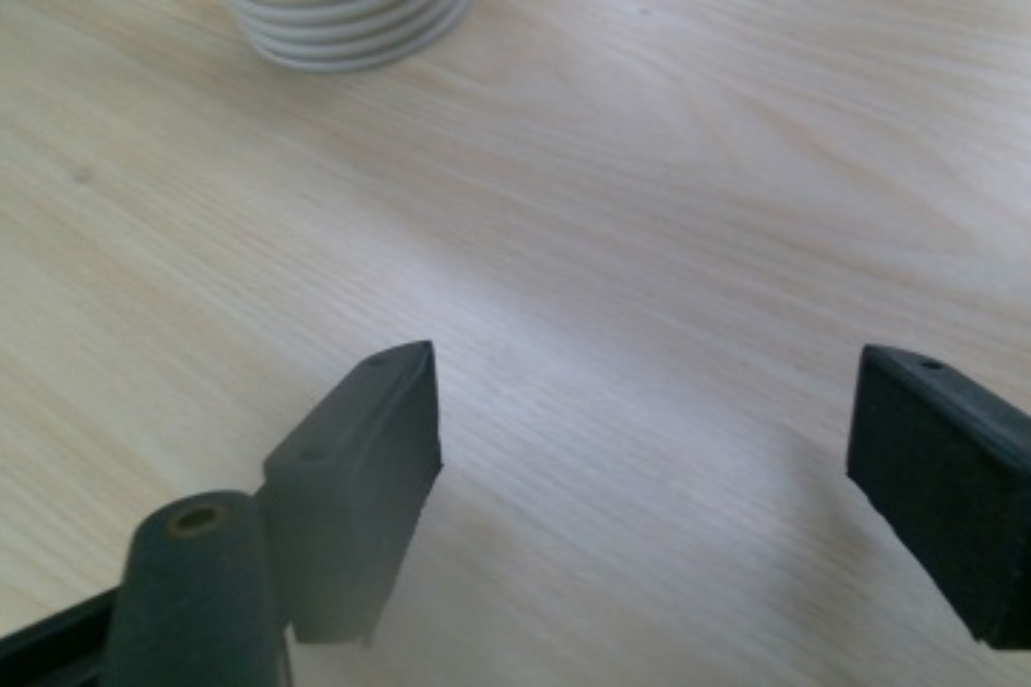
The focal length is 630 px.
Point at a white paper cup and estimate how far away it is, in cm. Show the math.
Pixel: (310, 35)
Edges: (247, 35), (439, 35)
Size in the image = 439 - 247 = 192 px
True size ≈ 5.3 cm
Distance = focal length * true size / size in the image = 630 * 5.3 / 192 = 17.4 cm
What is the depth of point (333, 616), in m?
0.07
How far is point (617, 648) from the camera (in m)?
0.10
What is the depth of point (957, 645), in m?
0.10
